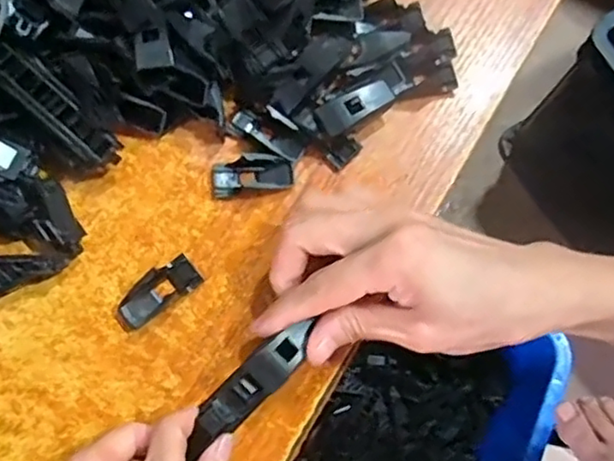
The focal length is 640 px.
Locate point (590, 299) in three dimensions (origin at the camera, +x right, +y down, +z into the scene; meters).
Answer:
(0.125, 0.030, 0.284)

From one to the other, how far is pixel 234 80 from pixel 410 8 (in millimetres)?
107

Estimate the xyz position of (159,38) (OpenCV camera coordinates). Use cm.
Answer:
(-7.2, -9.4, 30.9)

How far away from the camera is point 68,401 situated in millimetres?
300

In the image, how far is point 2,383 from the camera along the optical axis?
0.301m

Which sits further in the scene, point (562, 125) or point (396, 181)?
point (562, 125)

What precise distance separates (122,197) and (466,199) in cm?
71.8

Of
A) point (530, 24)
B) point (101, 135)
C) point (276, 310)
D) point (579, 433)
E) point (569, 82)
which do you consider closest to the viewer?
point (276, 310)

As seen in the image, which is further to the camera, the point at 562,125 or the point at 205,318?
the point at 562,125

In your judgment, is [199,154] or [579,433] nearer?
[199,154]

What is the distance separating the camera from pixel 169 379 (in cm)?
30.5

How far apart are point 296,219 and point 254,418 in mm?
97

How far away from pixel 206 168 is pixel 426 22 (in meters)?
0.148

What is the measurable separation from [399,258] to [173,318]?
0.121 m

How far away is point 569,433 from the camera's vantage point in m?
0.511

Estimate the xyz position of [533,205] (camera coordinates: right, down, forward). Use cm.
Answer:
(33.4, -3.7, 94.7)

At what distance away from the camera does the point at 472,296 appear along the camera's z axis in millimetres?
269

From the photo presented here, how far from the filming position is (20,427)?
0.296 meters

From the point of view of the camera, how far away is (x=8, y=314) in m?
0.310

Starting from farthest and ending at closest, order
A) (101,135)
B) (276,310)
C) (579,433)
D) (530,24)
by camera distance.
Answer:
(579,433) → (530,24) → (101,135) → (276,310)

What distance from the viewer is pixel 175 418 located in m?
0.279

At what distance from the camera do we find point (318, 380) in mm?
309

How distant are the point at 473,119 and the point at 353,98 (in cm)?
6.9
